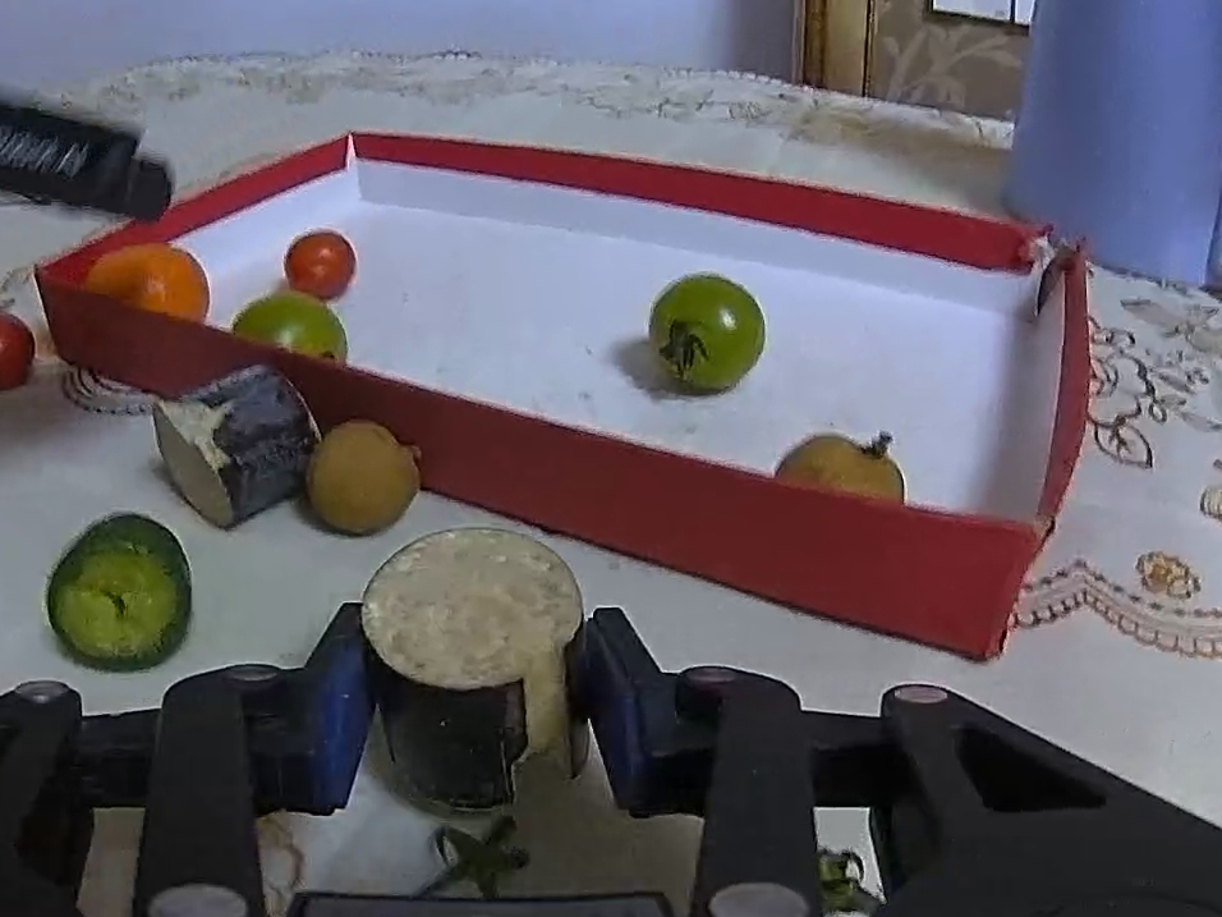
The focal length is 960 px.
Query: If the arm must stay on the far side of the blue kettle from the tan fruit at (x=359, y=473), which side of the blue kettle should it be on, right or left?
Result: right
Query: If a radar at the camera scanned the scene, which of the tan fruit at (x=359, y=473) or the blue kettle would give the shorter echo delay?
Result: the tan fruit
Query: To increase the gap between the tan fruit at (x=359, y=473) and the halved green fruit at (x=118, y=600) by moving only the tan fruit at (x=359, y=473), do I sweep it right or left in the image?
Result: right
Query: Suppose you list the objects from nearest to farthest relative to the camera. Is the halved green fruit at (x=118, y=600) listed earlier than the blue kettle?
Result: yes
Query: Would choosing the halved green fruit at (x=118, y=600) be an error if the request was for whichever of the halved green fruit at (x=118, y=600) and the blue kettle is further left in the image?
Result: no
